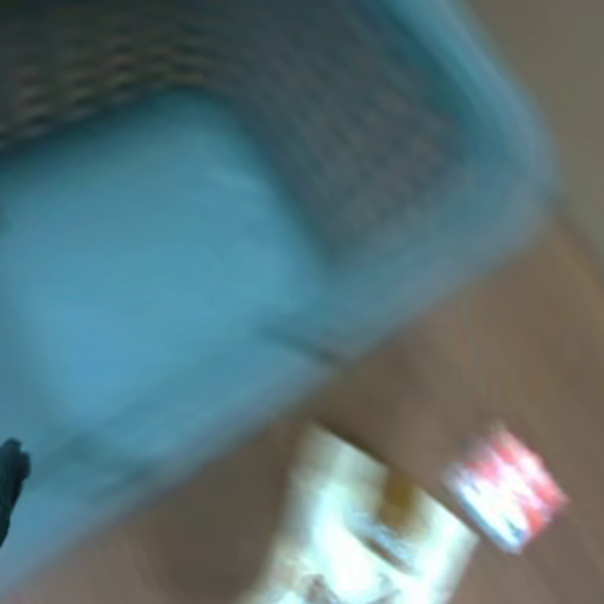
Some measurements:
- Please report the distance between the lens and the red packet located at [501, 483].
- 0.579 metres
- What does the red packet located at [501, 483] measure across?
- 0.095 metres
